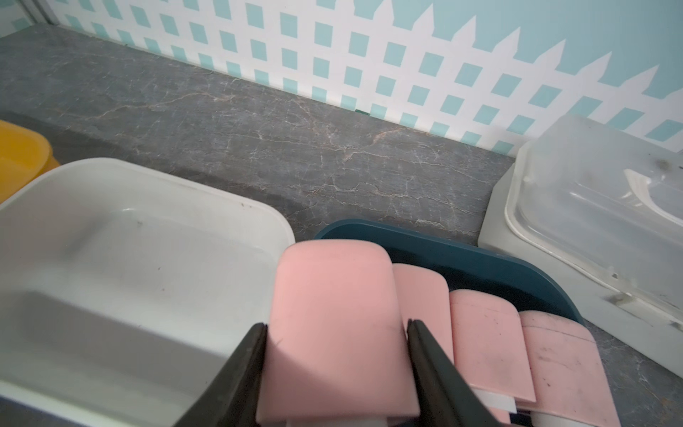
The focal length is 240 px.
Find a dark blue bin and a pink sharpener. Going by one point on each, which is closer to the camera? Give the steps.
Dark blue bin: pixel (475, 269), depth ≈ 24.7 cm
Pink sharpener: pixel (338, 369), depth ≈ 7.6 cm
Compare the depths: 7.6 < 24.7
Closer to the camera: pink sharpener
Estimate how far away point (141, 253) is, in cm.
25.0
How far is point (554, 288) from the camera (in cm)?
21.8
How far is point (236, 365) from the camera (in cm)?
7.3
